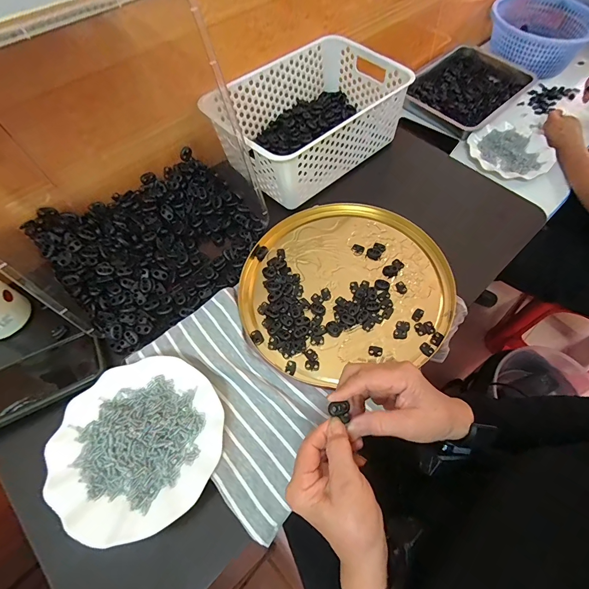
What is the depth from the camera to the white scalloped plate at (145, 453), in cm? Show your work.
Opposite edges: (137, 361), (135, 542)
Physical size parallel to the image plane ~ 20.1 cm
Apparent size = sqrt((137 - 135)**2 + (542 - 361)**2) = 181 px
Focal length ~ 330 px
Depth = focal length * physical size / apparent size = 330 * 20.1 / 181 = 36.6 cm
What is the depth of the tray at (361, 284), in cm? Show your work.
Opposite edges: (237, 295), (457, 297)
Physical size parallel to the image plane ~ 31.6 cm
Apparent size = sqrt((457 - 237)**2 + (297 - 295)**2) = 220 px
Depth = focal length * physical size / apparent size = 330 * 31.6 / 220 = 47.4 cm
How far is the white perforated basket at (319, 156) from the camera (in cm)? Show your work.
Opposite edges: (258, 183), (414, 73)
Physical size parallel to the image plane ~ 32.6 cm
Apparent size = sqrt((414 - 258)**2 + (183 - 73)**2) = 191 px
Depth = focal length * physical size / apparent size = 330 * 32.6 / 191 = 56.3 cm
